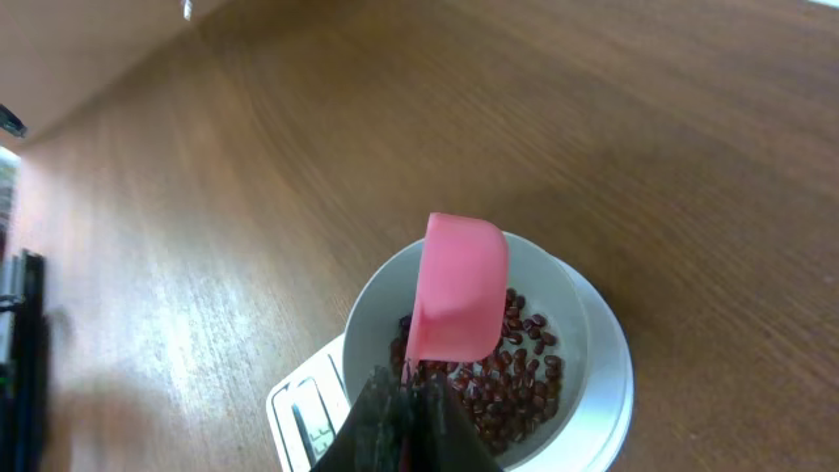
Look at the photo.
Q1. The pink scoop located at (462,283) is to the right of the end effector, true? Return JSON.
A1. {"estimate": true}

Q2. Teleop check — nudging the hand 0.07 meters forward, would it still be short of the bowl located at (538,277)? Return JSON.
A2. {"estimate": true}

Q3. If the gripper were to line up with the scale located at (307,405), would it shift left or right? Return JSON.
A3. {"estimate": "left"}

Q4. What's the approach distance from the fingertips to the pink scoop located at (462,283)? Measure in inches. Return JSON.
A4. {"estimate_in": 0.8}

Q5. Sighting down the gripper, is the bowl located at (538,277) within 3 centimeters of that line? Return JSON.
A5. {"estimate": false}

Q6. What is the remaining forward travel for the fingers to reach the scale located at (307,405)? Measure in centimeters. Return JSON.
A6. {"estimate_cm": 13.8}

